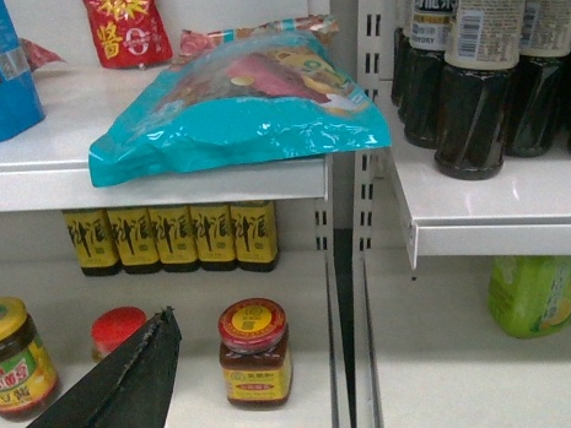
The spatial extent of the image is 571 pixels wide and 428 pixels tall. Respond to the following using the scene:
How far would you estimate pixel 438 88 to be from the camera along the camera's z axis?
0.48 meters

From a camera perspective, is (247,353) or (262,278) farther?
(262,278)

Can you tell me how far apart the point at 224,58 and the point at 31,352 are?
0.36 m

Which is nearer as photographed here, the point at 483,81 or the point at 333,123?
the point at 333,123

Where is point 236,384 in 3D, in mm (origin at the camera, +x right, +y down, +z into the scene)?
(-51, 181, 522)

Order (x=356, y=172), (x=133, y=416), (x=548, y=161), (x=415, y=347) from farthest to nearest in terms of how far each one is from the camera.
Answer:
(x=356, y=172)
(x=415, y=347)
(x=548, y=161)
(x=133, y=416)

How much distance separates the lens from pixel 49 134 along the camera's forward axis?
43.6 centimetres

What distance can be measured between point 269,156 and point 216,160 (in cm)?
3.6

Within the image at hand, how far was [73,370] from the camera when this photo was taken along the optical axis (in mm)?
619

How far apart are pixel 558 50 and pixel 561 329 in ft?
1.22

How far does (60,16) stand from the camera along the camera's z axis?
25.53 inches

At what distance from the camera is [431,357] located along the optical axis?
59.5 centimetres

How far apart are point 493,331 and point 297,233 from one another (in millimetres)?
330

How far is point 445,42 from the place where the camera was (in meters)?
0.46

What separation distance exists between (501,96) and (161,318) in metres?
0.39

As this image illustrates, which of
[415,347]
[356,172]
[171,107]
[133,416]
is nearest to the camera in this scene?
[133,416]

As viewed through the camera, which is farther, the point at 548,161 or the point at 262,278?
the point at 262,278

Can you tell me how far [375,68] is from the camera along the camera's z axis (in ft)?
2.19

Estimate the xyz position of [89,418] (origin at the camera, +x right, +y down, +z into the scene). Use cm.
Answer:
(-2.7, 2.9, 7.1)

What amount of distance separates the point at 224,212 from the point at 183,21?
26.1 cm

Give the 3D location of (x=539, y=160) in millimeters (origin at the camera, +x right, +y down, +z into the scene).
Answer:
(254, -54, 471)

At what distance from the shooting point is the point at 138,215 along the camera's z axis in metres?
0.74

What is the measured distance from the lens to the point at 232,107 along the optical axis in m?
0.35
